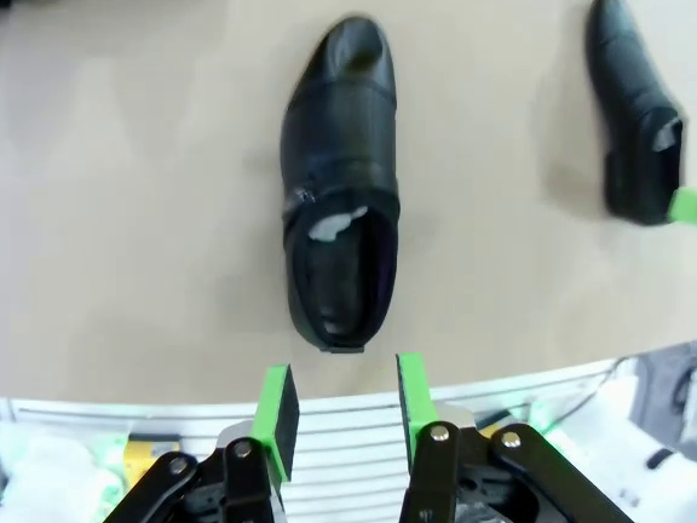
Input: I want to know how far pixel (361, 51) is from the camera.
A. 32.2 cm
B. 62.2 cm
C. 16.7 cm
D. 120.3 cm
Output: A
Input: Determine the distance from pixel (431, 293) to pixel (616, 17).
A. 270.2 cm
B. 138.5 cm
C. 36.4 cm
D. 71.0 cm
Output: C
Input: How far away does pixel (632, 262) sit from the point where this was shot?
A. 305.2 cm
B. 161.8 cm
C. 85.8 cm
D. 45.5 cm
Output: D
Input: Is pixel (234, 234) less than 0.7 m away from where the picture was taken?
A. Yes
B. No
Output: A
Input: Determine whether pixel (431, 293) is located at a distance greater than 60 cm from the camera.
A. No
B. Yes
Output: A
